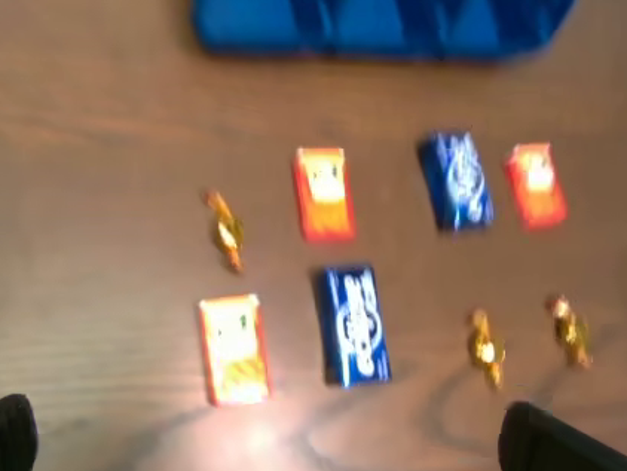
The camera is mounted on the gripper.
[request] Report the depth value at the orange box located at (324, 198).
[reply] 35.9 cm
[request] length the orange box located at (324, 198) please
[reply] 7.1 cm
